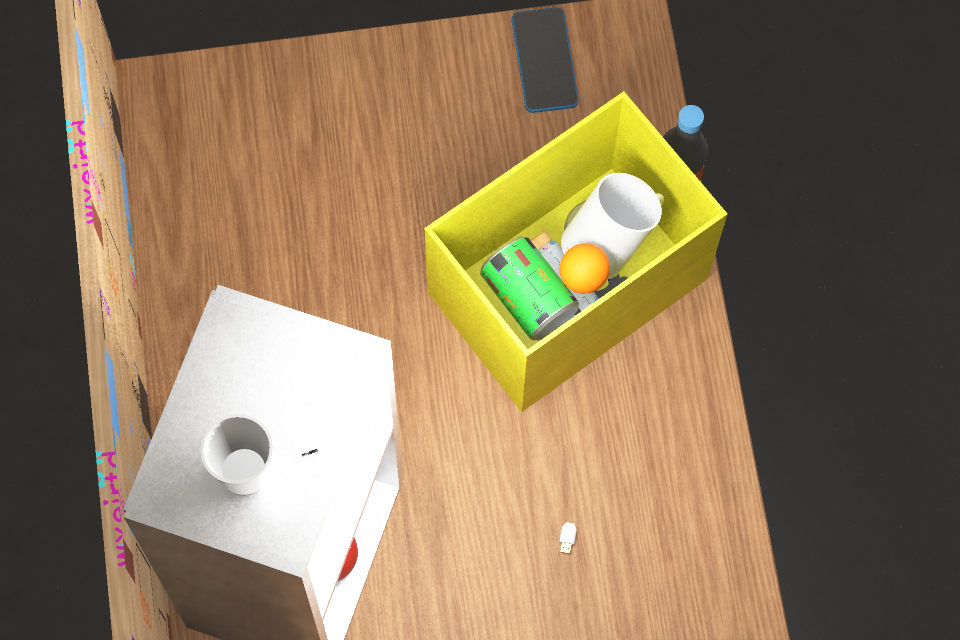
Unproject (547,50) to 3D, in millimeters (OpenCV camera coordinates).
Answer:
(90, -358, 2949)

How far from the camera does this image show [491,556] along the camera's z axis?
272.8 centimetres

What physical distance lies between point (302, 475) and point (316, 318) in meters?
0.166

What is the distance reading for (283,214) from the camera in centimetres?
287.7

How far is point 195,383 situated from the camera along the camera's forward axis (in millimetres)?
2239

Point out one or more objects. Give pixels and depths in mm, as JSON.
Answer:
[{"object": "cup", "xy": [238, 452], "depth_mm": 2211}, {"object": "phone", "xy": [544, 60], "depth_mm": 2944}]

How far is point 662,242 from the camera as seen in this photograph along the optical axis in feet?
9.399

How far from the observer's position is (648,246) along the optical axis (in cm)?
286.3

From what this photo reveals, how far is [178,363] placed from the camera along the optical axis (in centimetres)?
280.8

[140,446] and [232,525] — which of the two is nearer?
[232,525]

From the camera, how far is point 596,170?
286.3 cm

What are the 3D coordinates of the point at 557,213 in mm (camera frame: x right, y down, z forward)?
(100, -138, 2877)

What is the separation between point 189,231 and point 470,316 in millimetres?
411

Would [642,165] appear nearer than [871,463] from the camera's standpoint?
Yes

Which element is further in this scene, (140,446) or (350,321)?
(350,321)

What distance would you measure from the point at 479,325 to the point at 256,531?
23.23 inches

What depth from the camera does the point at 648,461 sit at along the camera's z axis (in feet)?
9.088

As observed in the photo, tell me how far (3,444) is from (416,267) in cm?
90.5
